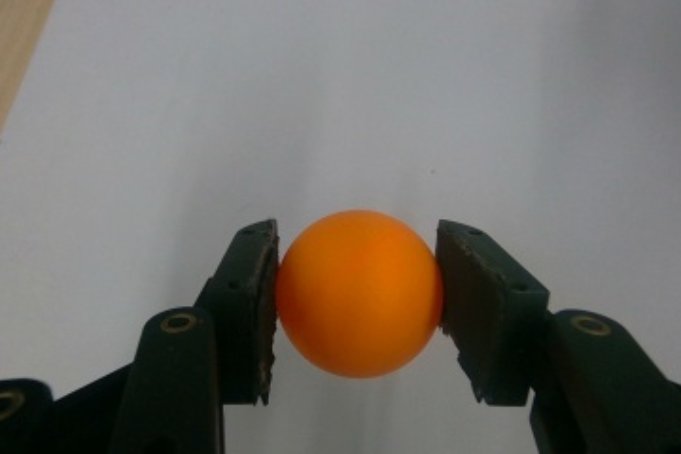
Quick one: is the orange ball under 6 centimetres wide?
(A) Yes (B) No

A

